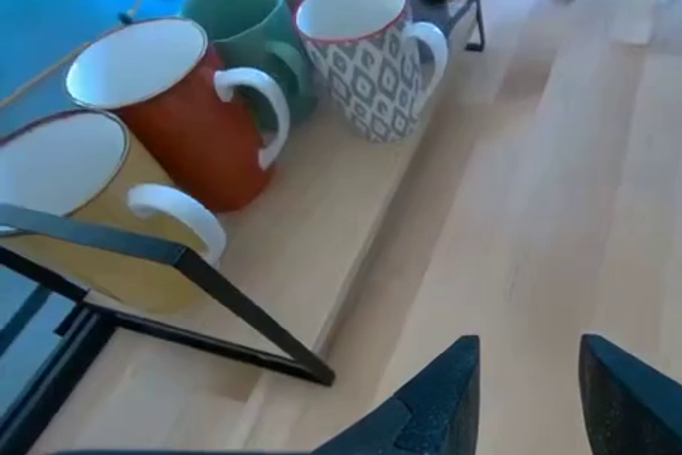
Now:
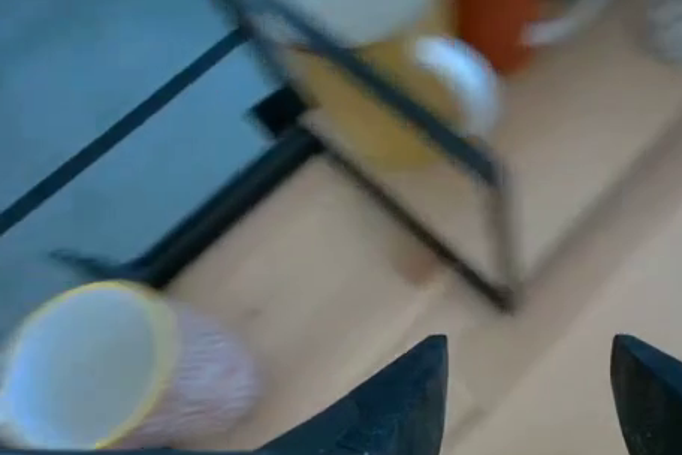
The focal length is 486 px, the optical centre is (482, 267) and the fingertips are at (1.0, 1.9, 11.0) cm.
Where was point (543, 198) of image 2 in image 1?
[305, 296]
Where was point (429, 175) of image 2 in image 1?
[200, 305]
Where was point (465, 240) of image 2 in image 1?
[260, 337]
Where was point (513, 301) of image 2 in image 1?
[332, 376]
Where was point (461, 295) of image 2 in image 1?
[284, 388]
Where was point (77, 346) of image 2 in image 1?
out of view
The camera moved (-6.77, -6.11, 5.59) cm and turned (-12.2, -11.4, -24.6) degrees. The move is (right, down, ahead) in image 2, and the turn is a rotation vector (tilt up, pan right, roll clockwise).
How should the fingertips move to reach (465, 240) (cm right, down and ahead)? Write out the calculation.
In image 1: (260, 337)
Lens distortion: small
Without the rotation = (260, 337) rotated by (12.2, 11.4, 24.6) degrees = (377, 161)
Shift in x = 377 - 465 = -88 px
Pixels from centre = 377 - 482 = -105 px
Depth = (focal length * move right - pixels from centre * move ahead) / shift = (486 * (-6.77) - (-105) * 5.59) / (-88) = (-3290.22 - (-586.95)) / (-88) = -2703.27 / (-88) = 30.7 cm
Right of the camera = (x - centre x) * depth / focal length = (465 - 482) * 30.7 / 486 = -1.1 cm
Down from the camera = (y - centre y) * depth / focal length = (240 - 267) * 30.7 / 486 = -1.7 cm
Offset = (right, down, depth) - fingertips = (-1.1, -1.7, 30.7) - (1.0, 1.9, 11.0) = (-2.1, -3.6, 19.7) cm
Would closing now pinch that exact spot? no
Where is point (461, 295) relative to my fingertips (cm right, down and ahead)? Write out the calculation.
In image 1: (284, 388)
Lens distortion: small
Without the rotation = (284, 388) rotated by (12.2, 11.4, 24.6) degrees = (381, 215)
Shift in x = 381 - 461 = -80 px
Pixels from centre = 381 - 482 = -101 px
Depth = (focal length * move right - pixels from centre * move ahead) / shift = (486 * (-6.77) - (-101) * 5.59) / (-80) = (-3290.22 - (-564.59)) / (-80) = -2725.63 / (-80) = 34.1 cm
Right of the camera = (x - centre x) * depth / focal length = (461 - 482) * 34.1 / 486 = -1.5 cm
Down from the camera = (y - centre y) * depth / focal length = (295 - 267) * 34.1 / 486 = 2.0 cm
Offset = (right, down, depth) - fingertips = (-1.5, 2.0, 34.1) - (1.0, 1.9, 11.0) = (-2.5, 0.1, 23.1) cm
Would closing now pinch that exact spot? no
